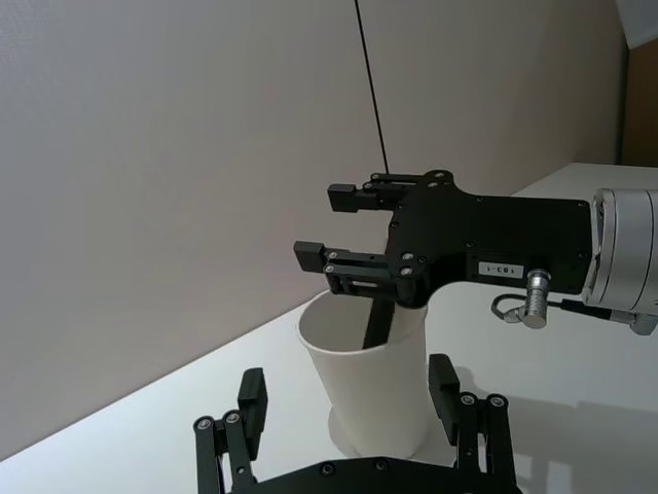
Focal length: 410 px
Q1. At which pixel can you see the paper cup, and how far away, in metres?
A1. <375, 395>, 0.254 m

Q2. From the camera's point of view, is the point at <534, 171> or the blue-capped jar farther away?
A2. This photo doesn't show any blue-capped jar.

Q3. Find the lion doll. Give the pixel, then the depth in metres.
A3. I'd need a view that shows the lion doll, and this one doesn't.

